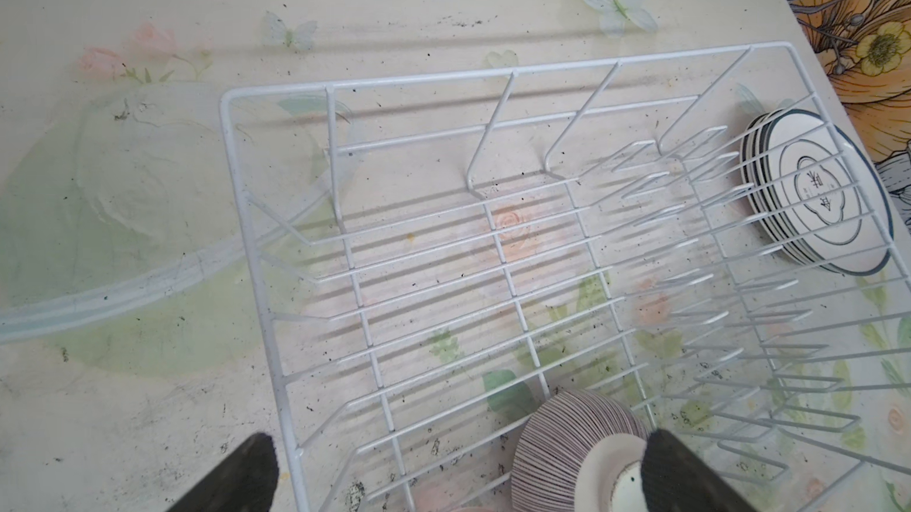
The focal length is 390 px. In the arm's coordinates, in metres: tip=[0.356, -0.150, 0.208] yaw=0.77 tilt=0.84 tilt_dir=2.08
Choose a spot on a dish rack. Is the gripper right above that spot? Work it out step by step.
Dish rack: at (529, 246)
Where the gripper would land: (378, 409)
Offset right in the picture ~ 0.121 m
Offset up in the picture ~ 0.119 m
Picture right, in the arm's axes = (cos(yaw), sin(yaw)) = (cos(0.77), sin(0.77)) = (0.718, 0.696)
Picture up, in the arm's axes = (-sin(yaw), cos(yaw)) = (-0.696, 0.718)
Move = offset right * picture right + offset up * picture up = 0.121 * (0.718, 0.696) + 0.119 * (-0.696, 0.718) = (0.004, 0.170) m
Goal = tip + move = (0.356, -0.150) + (0.004, 0.170) = (0.360, 0.020) m
Length of the move = sqrt(0.004**2 + 0.170**2) = 0.170 m
Lined up (within 0.02 m)? 0.170 >= 0.02, so no
